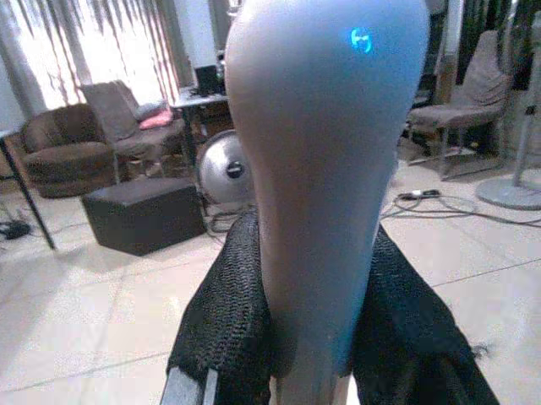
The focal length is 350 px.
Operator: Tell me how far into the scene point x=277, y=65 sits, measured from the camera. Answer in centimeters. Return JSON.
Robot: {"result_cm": 5.7}
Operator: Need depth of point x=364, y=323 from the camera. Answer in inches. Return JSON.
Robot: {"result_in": 2.6}
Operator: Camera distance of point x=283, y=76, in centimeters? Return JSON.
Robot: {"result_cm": 5.7}
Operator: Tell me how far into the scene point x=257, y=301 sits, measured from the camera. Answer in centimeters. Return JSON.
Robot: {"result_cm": 6.0}
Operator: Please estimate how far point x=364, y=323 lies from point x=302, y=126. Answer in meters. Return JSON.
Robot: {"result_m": 0.039}
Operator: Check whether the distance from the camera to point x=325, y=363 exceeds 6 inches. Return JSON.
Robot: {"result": false}
